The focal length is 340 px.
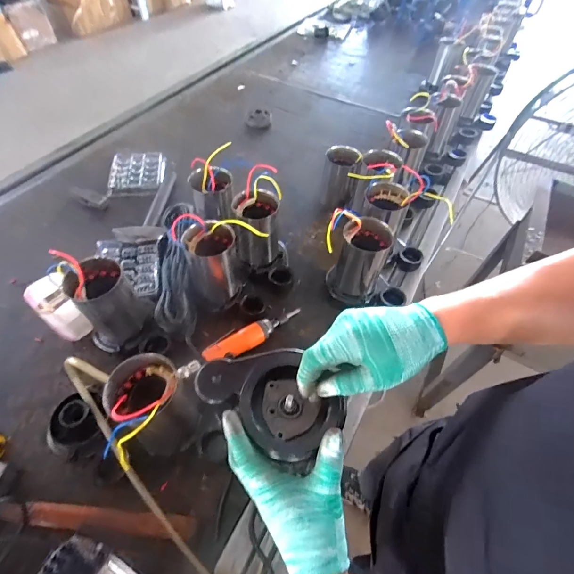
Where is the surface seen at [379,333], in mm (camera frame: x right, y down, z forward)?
(89, 44, 329)

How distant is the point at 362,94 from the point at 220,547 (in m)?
1.405

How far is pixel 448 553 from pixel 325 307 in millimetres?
486

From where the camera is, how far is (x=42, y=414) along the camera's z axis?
590mm

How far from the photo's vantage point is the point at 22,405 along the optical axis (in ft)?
1.937

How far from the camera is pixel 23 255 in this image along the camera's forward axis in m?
0.784

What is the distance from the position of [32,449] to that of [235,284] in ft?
1.414

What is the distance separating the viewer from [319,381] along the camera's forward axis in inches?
13.99

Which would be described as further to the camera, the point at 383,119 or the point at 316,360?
the point at 383,119

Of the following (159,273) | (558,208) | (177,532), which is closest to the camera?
(177,532)

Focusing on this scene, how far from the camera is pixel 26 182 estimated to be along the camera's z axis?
91.6cm

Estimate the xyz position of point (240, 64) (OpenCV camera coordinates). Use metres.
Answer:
(-0.182, -0.871, 1.345)

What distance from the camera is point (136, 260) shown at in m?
0.754

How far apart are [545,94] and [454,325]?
4.726ft

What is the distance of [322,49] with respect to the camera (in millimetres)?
1518

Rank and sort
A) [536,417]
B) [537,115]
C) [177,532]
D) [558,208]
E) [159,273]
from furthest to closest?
[537,115] > [558,208] > [159,273] > [177,532] > [536,417]

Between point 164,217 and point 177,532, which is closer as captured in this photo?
point 177,532

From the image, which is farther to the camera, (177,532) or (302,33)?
(302,33)

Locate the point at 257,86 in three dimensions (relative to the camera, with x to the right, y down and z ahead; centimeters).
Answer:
(-11.2, -76.3, 130.6)

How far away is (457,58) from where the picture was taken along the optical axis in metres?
1.229

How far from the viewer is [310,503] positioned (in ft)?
1.065

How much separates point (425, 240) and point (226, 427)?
2.215 feet

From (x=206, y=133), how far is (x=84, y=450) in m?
1.061
